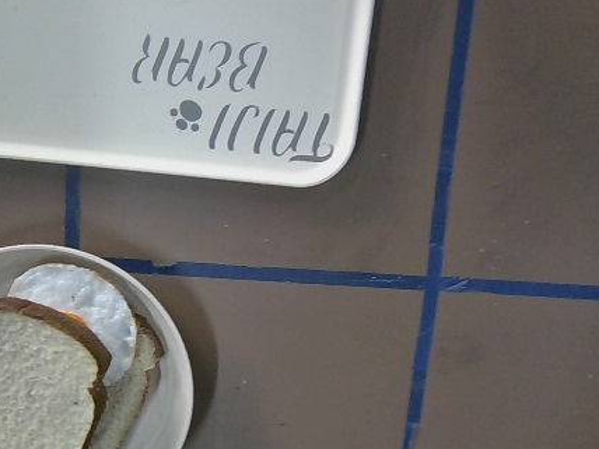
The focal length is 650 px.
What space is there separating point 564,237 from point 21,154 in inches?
14.11

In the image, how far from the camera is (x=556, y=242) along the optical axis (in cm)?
44.1

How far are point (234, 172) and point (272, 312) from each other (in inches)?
3.89

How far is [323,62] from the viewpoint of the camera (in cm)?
41.7

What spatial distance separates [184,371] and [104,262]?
3.49 inches

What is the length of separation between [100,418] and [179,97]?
0.223 meters

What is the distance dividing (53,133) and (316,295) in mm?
203

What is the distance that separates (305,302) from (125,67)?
7.59 inches

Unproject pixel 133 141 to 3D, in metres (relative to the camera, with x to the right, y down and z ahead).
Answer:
(-0.107, -0.053, 0.420)

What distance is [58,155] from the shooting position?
16.35 inches

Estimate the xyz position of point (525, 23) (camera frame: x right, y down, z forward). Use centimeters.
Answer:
(14.0, -12.5, 41.9)

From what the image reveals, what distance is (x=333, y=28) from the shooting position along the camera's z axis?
16.30 inches

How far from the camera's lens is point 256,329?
44.3 cm

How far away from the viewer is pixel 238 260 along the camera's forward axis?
0.436m

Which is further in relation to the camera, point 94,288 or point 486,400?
point 486,400

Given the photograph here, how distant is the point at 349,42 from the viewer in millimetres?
414

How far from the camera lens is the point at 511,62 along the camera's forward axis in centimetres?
42.3

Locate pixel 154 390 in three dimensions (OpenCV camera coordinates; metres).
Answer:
(-0.101, 0.116, 0.443)

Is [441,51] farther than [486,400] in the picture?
No

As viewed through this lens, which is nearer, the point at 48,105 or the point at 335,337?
the point at 48,105

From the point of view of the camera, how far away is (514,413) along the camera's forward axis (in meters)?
0.458
